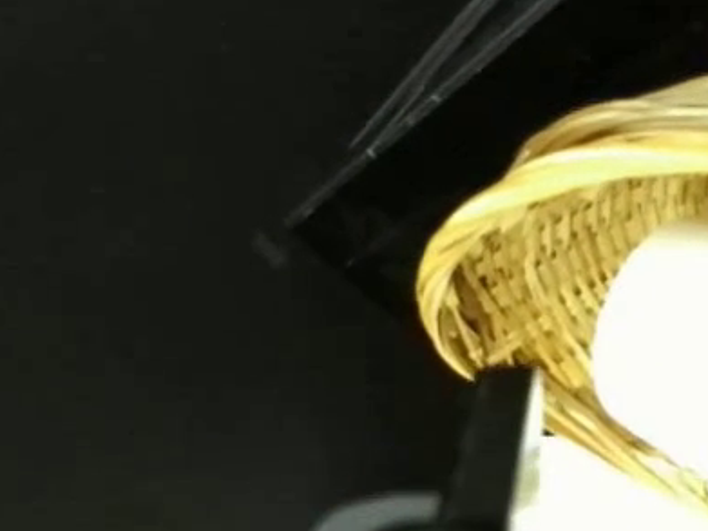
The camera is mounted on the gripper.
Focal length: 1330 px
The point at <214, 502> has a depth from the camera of 0.597 meters.
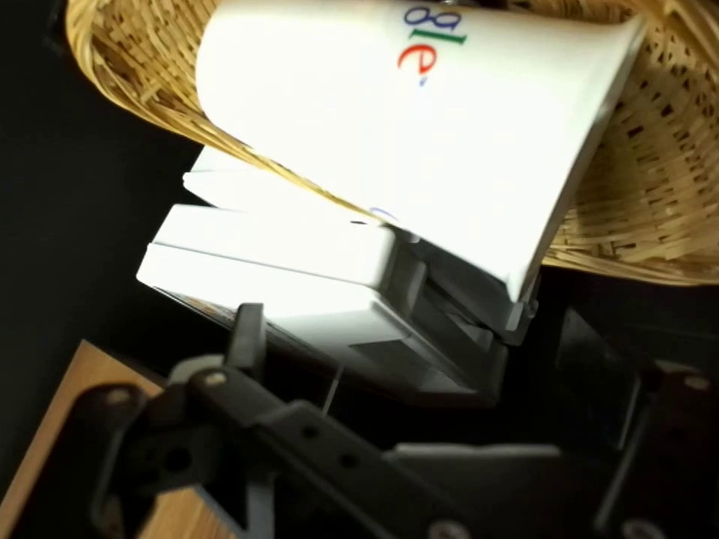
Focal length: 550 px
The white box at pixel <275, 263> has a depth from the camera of 0.303 meters.
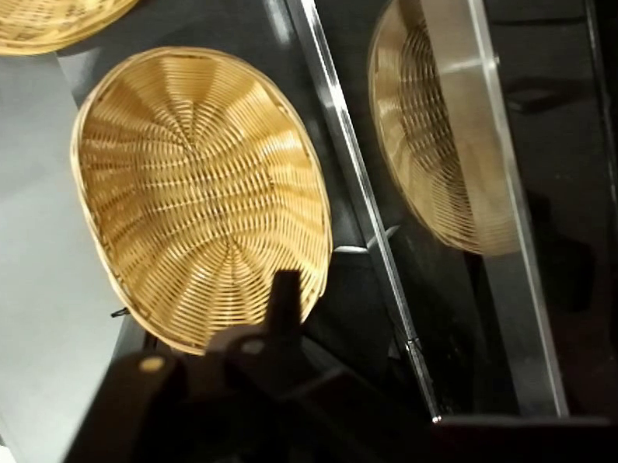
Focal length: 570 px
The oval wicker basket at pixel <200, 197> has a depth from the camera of 0.456 meters.
